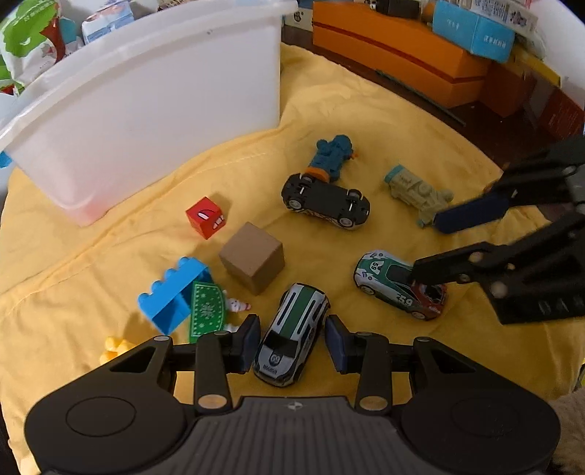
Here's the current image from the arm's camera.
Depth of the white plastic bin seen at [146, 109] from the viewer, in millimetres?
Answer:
Estimated at 162 mm.
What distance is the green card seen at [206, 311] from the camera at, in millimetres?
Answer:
Around 150 mm.
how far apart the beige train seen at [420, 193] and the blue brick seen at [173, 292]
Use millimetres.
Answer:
I'd say 187 mm.
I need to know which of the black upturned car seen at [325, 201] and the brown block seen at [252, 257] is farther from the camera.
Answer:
It's the black upturned car.
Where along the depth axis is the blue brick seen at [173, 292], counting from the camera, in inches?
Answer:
The camera is 5.9 in from the blue brick seen at [173, 292].
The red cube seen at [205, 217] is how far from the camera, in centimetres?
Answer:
Approximately 18.6 cm.
